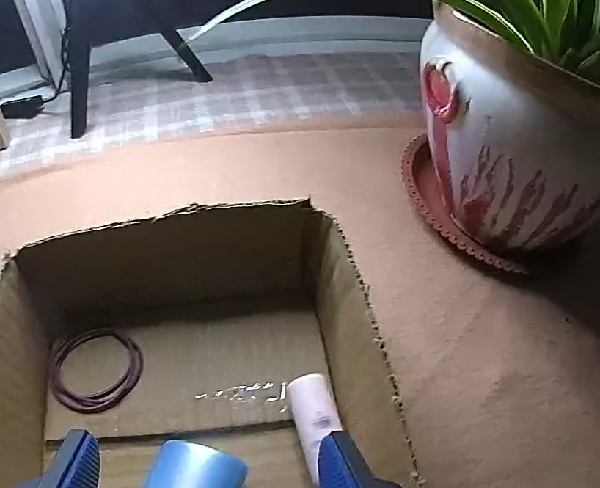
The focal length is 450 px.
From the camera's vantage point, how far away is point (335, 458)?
0.100 meters

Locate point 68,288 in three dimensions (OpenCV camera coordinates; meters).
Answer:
(-0.128, 0.022, 0.229)

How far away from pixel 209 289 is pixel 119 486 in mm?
119

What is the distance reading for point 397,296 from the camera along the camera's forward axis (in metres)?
0.272

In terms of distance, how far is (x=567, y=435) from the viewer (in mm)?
216

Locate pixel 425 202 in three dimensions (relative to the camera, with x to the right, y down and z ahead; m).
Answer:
(0.090, -0.031, 0.317)

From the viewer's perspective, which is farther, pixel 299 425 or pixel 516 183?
pixel 516 183

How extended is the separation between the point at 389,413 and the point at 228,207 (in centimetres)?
12.2

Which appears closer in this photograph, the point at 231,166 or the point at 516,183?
the point at 516,183

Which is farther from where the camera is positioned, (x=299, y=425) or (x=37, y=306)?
(x=37, y=306)

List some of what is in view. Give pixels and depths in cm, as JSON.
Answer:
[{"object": "pink tube", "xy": [312, 409], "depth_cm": 19.6}, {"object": "blue cap", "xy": [195, 478], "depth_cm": 16.7}]

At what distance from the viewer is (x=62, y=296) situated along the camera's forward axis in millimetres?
232

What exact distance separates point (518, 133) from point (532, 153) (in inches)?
0.48

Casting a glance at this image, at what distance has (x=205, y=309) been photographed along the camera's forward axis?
25.1cm

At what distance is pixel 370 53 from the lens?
1.649ft

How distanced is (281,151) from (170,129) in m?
0.107

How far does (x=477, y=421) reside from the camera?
22.1cm

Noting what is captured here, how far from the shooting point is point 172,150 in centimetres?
35.9
